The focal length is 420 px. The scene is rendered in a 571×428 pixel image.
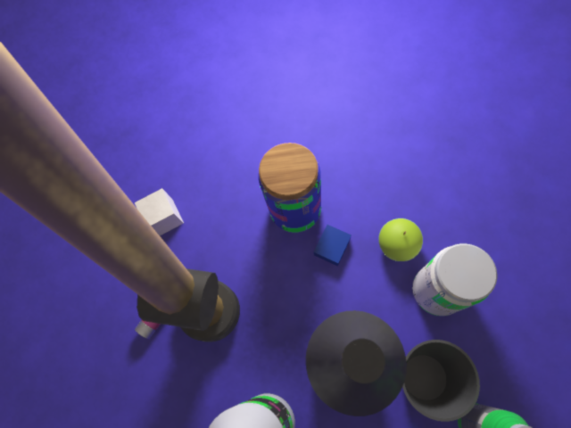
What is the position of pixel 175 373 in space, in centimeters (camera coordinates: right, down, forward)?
(-15.8, 22.8, 60.3)

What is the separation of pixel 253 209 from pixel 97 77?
41.1cm

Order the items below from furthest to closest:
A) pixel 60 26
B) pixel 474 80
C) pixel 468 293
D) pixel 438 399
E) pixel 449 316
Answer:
1. pixel 60 26
2. pixel 474 80
3. pixel 449 316
4. pixel 438 399
5. pixel 468 293

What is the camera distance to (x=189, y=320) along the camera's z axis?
0.458 m

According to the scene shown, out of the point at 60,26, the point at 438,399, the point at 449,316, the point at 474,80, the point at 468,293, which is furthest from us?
the point at 60,26

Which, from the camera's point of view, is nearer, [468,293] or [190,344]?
[468,293]

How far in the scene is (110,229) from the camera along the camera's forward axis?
0.283 m

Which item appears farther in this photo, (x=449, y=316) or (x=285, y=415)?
(x=449, y=316)

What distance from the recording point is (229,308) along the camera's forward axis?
0.592 m

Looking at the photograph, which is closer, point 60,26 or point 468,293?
point 468,293

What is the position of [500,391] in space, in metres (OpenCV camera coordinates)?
(0.286, 0.236, 0.559)

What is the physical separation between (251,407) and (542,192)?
1.763 feet

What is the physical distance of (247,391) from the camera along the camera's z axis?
586 mm

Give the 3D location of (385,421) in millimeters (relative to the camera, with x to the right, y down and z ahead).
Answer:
(133, 275, 559)

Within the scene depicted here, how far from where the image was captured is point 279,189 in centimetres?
52.5

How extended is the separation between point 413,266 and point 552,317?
19.7cm

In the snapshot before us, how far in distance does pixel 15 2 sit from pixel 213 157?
586 millimetres

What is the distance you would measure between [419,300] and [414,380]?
0.352ft

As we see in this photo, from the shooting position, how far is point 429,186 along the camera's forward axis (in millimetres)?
665

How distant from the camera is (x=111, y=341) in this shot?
2.052ft

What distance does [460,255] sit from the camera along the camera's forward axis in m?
0.491

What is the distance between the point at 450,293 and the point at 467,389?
0.420 feet

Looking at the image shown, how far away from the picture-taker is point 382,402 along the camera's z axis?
346 mm
